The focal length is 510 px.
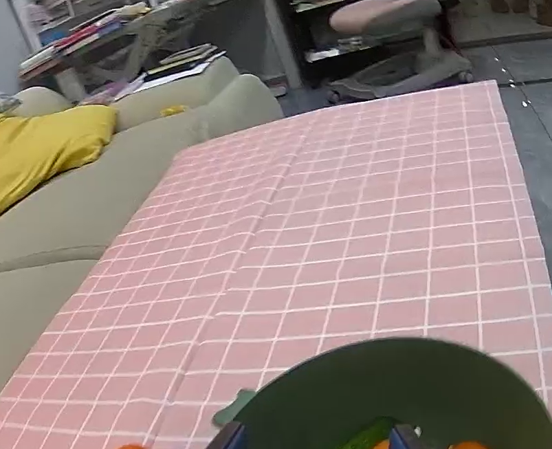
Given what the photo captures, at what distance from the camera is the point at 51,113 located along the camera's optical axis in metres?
1.520

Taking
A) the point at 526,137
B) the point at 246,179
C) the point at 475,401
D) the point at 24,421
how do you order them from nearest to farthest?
1. the point at 475,401
2. the point at 24,421
3. the point at 246,179
4. the point at 526,137

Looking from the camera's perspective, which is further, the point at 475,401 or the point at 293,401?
the point at 293,401

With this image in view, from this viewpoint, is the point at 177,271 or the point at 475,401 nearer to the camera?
the point at 475,401

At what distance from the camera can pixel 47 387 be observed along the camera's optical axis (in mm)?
535

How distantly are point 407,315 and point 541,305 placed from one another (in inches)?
4.60

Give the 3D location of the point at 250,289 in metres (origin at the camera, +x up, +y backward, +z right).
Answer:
(-0.069, -0.549, -0.027)

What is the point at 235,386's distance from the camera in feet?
1.410

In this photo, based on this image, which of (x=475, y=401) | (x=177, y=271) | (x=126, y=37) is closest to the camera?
(x=475, y=401)

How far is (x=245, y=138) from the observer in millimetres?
1019

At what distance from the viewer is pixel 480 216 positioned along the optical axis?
52.0 cm

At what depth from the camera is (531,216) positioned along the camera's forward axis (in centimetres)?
49.3

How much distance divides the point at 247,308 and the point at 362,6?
192.6 centimetres

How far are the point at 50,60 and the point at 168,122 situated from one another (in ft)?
2.710

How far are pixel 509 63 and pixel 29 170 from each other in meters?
2.074

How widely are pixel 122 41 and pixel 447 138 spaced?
1.728 m

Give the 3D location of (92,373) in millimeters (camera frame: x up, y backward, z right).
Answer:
(-156, -525, -205)

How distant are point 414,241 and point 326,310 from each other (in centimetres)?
12.5

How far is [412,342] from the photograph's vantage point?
29.5 centimetres

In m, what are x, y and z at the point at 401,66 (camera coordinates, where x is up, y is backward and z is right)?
(0.759, -2.301, 0.571)

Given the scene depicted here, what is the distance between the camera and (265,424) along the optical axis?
302mm

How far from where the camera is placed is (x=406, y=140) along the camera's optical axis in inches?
29.53

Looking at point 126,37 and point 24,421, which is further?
point 126,37
